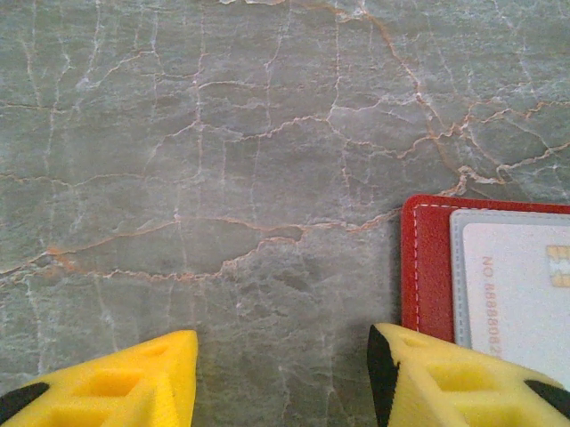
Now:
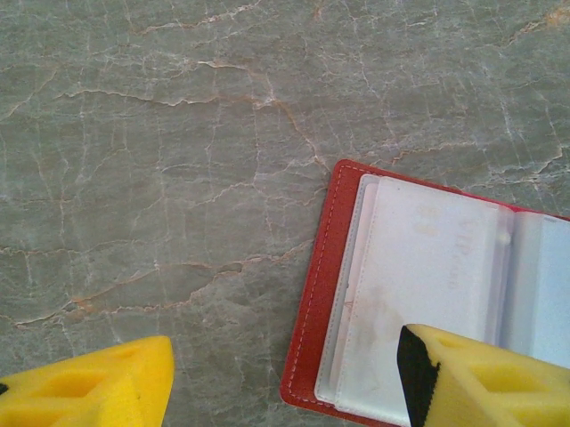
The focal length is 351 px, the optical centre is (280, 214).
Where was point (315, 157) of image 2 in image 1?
[418, 95]
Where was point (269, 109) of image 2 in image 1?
[358, 24]
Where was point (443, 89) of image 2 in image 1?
out of view
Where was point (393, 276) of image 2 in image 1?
[533, 272]
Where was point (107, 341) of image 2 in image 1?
[90, 317]
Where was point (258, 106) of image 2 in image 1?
[343, 18]
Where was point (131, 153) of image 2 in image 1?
[160, 58]
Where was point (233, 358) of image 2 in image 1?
[276, 368]
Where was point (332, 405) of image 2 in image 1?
out of view
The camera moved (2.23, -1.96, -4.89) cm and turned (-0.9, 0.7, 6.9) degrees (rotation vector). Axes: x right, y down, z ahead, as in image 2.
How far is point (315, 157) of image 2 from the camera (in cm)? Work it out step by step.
Match in image 1: (418, 95)
Lens distortion: small
Without the rotation = (418, 95) rotated by (0.9, -0.7, -6.9) degrees = (398, 74)
Shift in x = 398 - 315 = 83 px
Pixels from centre = 398 - 280 = 118 px
Depth = (focal length · move right - pixels from centre · move ahead) / shift = (351 · 2.23 - 118 · (-4.89)) / 83 = (782.73 - (-577.02)) / 83 = 1359.75 / 83 = 16.4 cm
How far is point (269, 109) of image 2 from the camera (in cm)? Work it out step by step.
Match in image 1: (358, 24)
Lens distortion: small
Without the rotation = (358, 24) rotated by (0.9, -0.7, -6.9) degrees = (330, 9)
Shift in y = 9 - 109 = -100 px
Pixels from centre = 9 - 214 = -205 px
Depth = (focal length · move down - pixels from centre · move ahead) / shift = (351 · (-1.96) - (-205) · (-4.89)) / (-100) = (-687.96 - 1002.45) / (-100) = -1690.41 / (-100) = 16.9 cm
